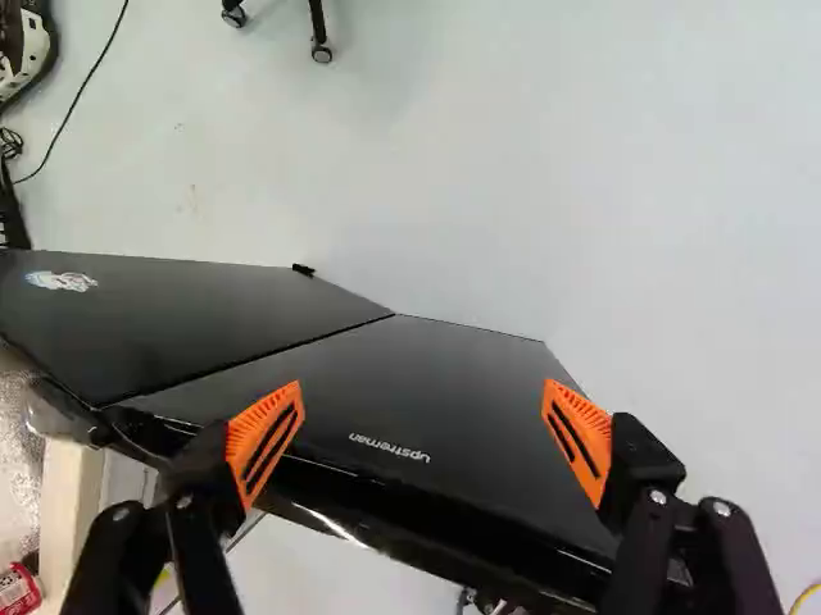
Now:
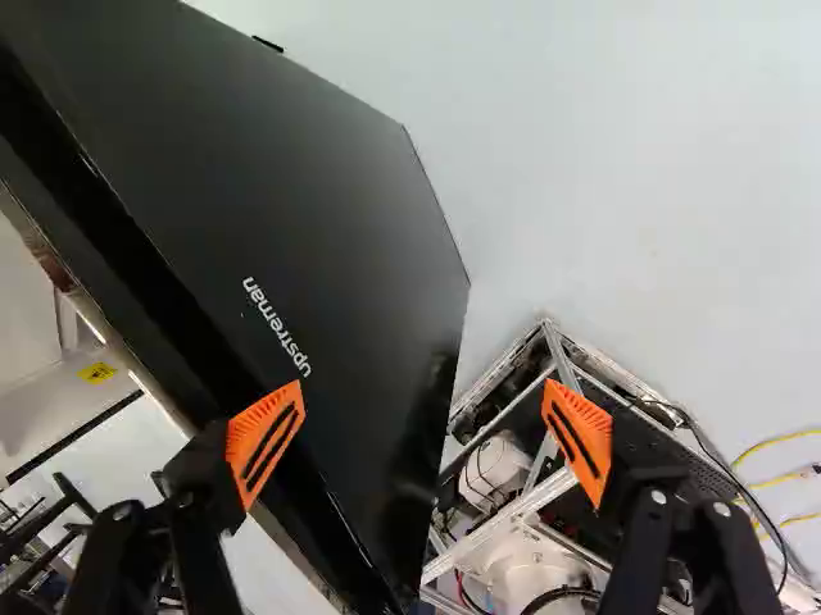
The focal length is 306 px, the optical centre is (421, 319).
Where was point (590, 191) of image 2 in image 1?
[561, 355]
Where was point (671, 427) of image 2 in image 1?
hidden
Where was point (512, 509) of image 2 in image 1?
out of view
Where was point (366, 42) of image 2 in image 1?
[373, 264]
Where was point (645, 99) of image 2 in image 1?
[587, 287]
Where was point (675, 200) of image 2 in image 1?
[636, 358]
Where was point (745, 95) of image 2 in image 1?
[669, 277]
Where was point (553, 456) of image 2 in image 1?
out of view
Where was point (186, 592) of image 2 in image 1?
on the gripper
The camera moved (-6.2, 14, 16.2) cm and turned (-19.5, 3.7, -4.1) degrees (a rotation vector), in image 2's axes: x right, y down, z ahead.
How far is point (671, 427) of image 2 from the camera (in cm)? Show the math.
Same point in image 1: hidden, so can't triangulate
Depth by eye ≈ 88.1 cm
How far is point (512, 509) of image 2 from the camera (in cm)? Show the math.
Same point in image 1: out of view, so can't triangulate
Depth by eye ≈ 50.5 cm
